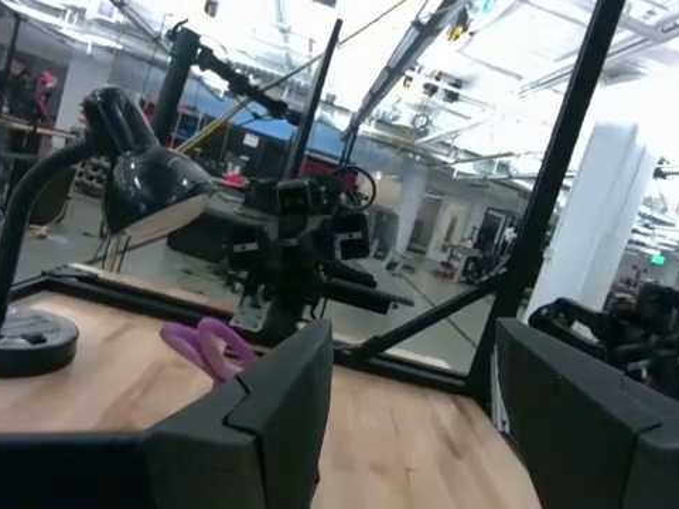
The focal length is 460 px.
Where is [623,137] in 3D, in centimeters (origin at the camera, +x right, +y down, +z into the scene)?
(208.9, -86.2, 322.2)

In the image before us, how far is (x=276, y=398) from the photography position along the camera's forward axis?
0.068 m

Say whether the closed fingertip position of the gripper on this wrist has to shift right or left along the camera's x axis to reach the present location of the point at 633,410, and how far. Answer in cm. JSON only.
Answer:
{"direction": "right", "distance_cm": 2.3}

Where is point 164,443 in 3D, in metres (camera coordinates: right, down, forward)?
(-0.014, 0.015, 0.038)

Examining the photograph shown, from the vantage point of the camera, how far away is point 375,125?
448.2 cm

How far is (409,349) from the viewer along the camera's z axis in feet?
2.443

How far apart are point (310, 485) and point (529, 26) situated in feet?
13.377

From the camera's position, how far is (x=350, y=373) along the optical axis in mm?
596

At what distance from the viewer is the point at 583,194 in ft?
10.966

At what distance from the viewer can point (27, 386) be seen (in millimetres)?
407

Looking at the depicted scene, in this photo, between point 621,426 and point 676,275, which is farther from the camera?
point 676,275

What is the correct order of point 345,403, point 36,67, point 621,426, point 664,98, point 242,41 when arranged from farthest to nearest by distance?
point 242,41 > point 36,67 > point 664,98 > point 345,403 > point 621,426

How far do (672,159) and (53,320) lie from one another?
4.503 meters

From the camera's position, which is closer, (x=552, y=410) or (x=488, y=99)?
(x=552, y=410)

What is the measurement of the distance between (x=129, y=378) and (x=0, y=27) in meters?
4.195

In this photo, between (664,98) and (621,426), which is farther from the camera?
(664,98)

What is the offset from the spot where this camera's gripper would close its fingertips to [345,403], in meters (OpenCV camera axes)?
(-0.011, 0.150, 0.412)

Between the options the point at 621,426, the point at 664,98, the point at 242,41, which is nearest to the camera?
the point at 621,426

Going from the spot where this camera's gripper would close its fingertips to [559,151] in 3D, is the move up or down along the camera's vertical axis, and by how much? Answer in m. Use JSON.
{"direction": "up", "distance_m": 0.169}

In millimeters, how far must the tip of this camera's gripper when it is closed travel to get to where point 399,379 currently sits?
550

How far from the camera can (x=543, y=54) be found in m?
3.823

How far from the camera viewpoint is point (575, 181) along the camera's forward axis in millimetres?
3363

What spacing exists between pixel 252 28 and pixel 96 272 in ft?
13.152

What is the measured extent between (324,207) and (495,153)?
4222 millimetres

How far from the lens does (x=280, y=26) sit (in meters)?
4.115

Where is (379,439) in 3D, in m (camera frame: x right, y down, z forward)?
(0.042, 0.191, 0.468)

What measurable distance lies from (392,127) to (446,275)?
1542 millimetres
